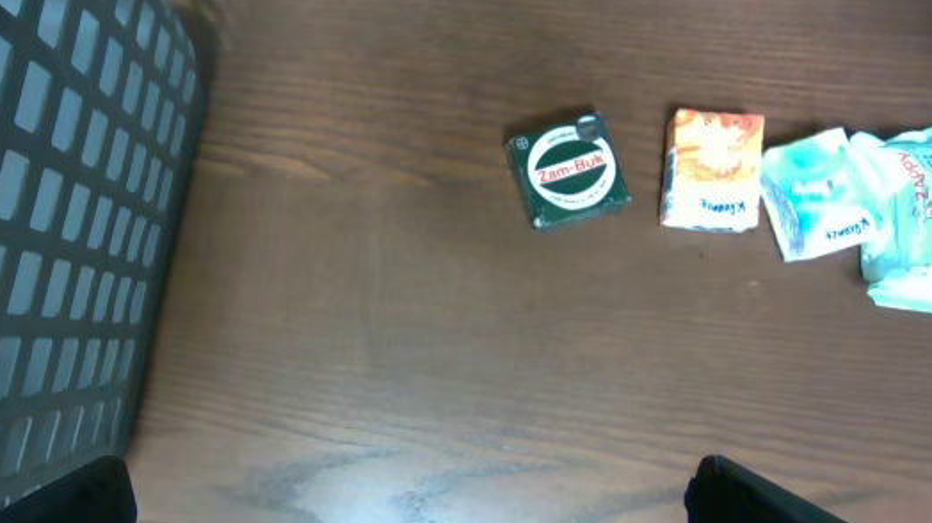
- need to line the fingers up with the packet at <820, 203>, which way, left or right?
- My answer: right.
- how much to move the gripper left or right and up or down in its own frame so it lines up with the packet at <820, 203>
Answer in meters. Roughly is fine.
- Go 0.26 m to the right and 0.04 m down.
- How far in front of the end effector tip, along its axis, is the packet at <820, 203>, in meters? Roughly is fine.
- 0.27 m from the fingertips.
